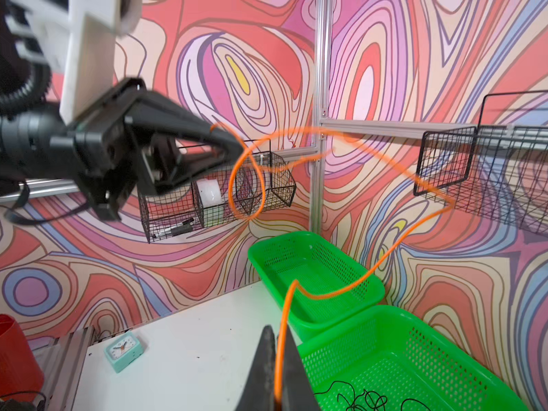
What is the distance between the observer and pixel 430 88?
47.9 centimetres

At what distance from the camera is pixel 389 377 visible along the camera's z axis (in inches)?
18.51

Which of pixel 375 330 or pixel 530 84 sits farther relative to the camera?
pixel 375 330

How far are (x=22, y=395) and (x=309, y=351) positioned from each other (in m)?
0.555

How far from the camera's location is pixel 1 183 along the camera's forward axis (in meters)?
0.178

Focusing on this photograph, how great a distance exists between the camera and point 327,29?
661mm

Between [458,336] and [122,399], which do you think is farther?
[458,336]

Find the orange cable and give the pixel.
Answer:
(279, 355)

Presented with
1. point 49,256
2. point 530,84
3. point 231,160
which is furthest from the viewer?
point 49,256

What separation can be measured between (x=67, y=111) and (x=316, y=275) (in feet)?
2.419

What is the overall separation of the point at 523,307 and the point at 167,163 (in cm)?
59.8

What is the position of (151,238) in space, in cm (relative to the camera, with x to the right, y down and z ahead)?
(-26.8, 6.7, 50.4)

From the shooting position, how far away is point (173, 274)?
2.262ft

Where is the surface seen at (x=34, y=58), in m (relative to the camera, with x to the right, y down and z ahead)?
(-0.148, -0.086, 0.140)

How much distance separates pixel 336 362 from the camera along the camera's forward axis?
18.61 inches

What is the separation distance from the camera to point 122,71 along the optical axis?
49.7 centimetres

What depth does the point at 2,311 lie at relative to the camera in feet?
1.705

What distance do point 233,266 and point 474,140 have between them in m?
0.679
